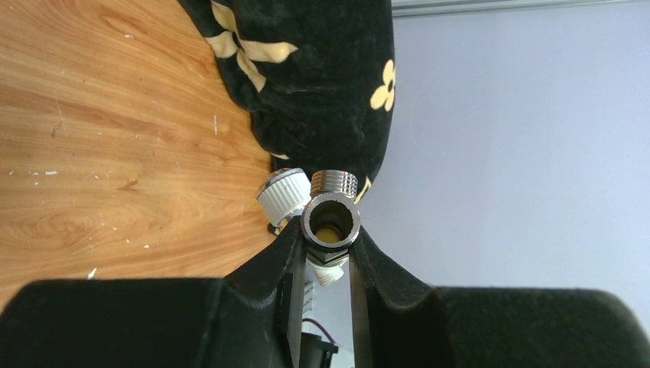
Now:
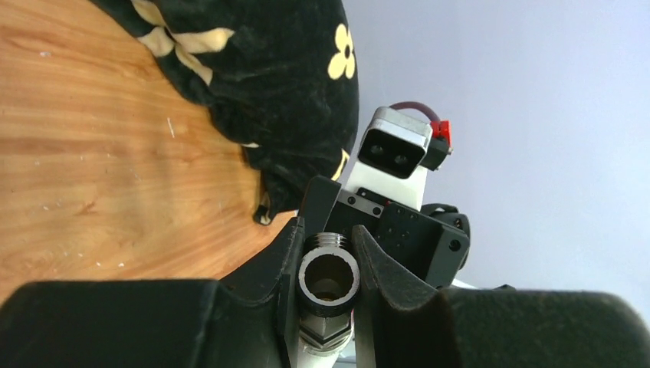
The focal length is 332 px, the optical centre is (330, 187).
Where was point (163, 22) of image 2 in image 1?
[234, 28]
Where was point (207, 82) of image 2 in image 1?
[258, 89]
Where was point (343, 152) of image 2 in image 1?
[367, 179]
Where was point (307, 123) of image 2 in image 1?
[341, 145]
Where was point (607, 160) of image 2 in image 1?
[621, 235]
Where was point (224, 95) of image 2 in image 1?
[271, 104]
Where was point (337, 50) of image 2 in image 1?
[382, 83]
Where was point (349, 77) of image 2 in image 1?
[387, 109]
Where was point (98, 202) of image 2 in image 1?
[140, 181]
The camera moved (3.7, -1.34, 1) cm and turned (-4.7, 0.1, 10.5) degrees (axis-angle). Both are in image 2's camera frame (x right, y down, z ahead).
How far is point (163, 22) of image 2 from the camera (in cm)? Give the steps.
Match in image 1: (234, 28)
Lens distortion: small
Corrected for the turn = (234, 28) rotated by (4.7, -0.1, -10.5) degrees = (198, 15)
Disparity in x = 198 − 163 = 35 px
Pixels from centre = 198 − 330 = -132 px
Depth = (focal length × move right − pixels from centre × move ahead) / disparity = (332 × 3.7 − (-132) × 1) / 35 = (1228.4 − (-132)) / 35 = 1360.4 / 35 = 38.9 cm
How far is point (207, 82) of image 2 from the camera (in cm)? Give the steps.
Match in image 1: (258, 89)
Lens distortion: small
Corrected for the turn = (258, 89) rotated by (4.7, -0.1, -10.5) degrees = (236, 74)
Disparity in x = 236 − 207 = 29 px
Pixels from centre = 236 − 330 = -94 px
Depth = (focal length × move right − pixels from centre × move ahead) / disparity = (332 × 3.7 − (-94) × 1) / 29 = (1228.4 − (-94)) / 29 = 1322.4 / 29 = 45.6 cm
